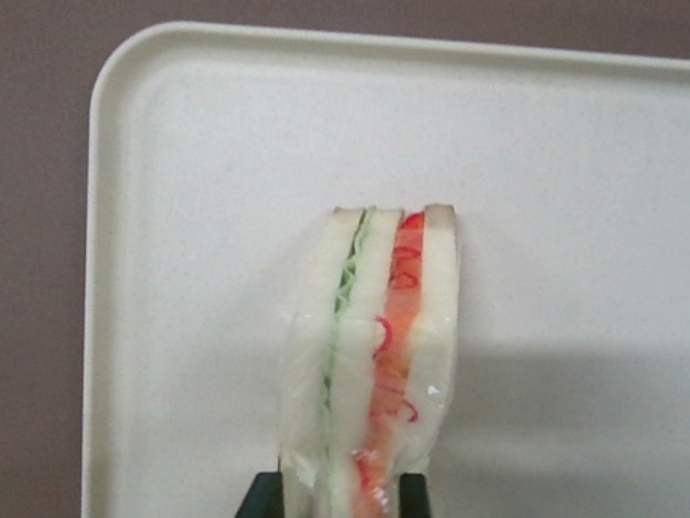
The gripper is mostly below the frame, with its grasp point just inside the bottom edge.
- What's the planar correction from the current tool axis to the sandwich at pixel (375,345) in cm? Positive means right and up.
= [0.9, 4.5]
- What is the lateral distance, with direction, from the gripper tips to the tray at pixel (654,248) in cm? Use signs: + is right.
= 11.5
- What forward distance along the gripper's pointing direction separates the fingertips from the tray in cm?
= 7.0
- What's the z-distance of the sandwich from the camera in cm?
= 15.7
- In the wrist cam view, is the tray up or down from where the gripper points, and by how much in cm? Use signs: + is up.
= 6.7
